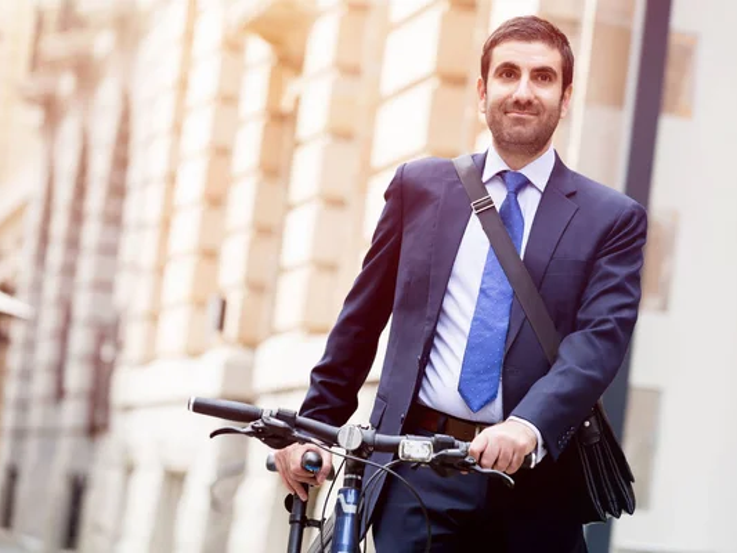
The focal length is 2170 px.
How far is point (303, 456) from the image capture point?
447 cm

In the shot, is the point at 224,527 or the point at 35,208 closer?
the point at 224,527

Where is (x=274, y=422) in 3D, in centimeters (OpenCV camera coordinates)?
(-18, 27, 407)

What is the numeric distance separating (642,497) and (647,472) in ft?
0.35

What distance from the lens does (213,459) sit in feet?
51.6

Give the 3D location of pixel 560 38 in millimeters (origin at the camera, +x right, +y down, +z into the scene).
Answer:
(405, -503, 4585)

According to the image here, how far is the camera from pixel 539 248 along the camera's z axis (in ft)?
15.1

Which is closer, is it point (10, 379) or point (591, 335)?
point (591, 335)

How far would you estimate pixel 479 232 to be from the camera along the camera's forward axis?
471cm

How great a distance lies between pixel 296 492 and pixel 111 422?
17.7 m

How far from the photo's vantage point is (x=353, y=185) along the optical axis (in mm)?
13301

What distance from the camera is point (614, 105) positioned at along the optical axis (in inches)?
362

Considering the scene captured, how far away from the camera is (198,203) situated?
18497 millimetres

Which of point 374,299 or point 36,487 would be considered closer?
point 374,299

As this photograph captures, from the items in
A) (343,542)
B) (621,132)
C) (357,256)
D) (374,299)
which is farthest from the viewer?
(357,256)

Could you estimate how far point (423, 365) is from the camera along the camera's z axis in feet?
15.1

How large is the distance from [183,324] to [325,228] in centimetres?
529

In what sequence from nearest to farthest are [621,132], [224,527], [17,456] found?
[621,132] < [224,527] < [17,456]

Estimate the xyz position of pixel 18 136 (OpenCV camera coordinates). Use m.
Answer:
(-7.17, -2.88, 44.62)

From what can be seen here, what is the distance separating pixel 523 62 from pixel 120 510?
16.6m

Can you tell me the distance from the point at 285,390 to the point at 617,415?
495 centimetres

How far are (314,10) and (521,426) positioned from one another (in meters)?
11.0

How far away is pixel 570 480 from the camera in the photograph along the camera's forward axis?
14.9 ft
